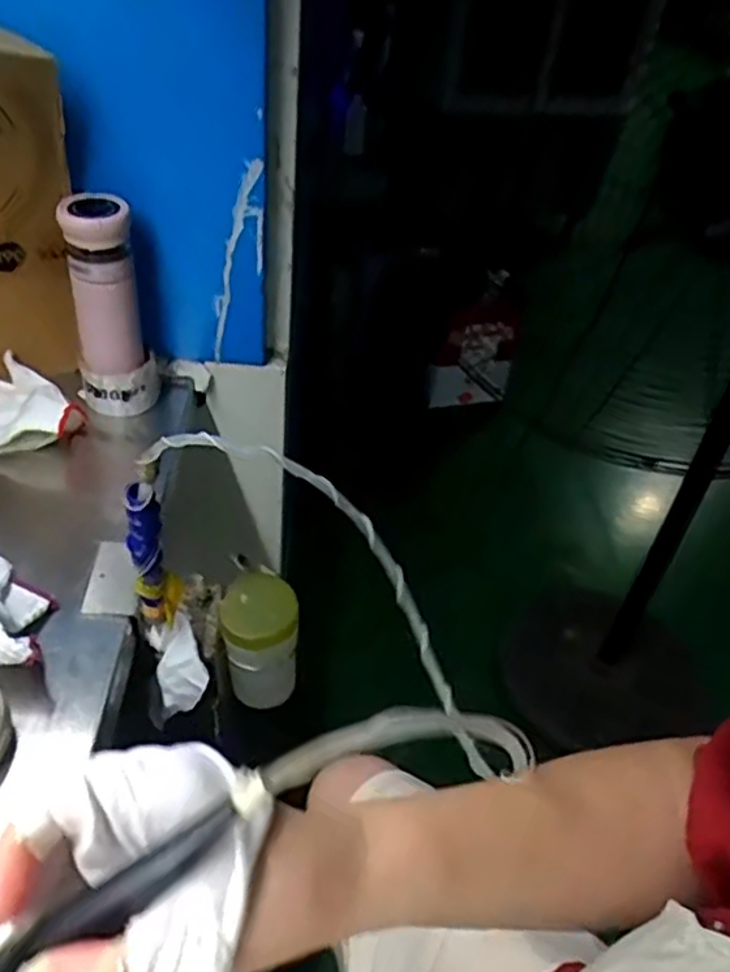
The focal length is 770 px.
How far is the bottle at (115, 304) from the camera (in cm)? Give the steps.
Opposite edges: (94, 193), (124, 417)
Actual size ≈ 25.0 cm
Size in the image = √((124 - 94)² + (417 - 193)²) = 226 px
Distance = focal length · actual size / size in the image = 770 · 25.0 / 226 = 85.2 cm
